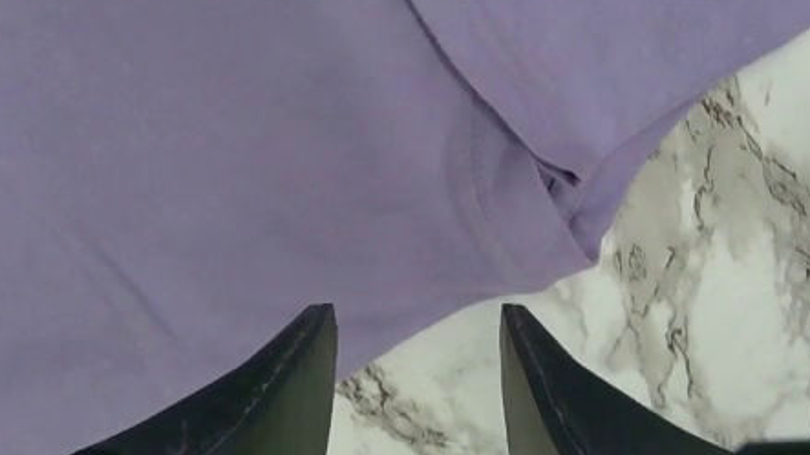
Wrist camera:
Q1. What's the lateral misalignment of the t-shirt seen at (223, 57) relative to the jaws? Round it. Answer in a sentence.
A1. Relative to the jaws, the side-to-side position of the t-shirt seen at (223, 57) is 6cm left.

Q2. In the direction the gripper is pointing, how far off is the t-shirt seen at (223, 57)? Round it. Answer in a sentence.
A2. The remaining forward travel before the fingers are even with the t-shirt seen at (223, 57) is 9cm.

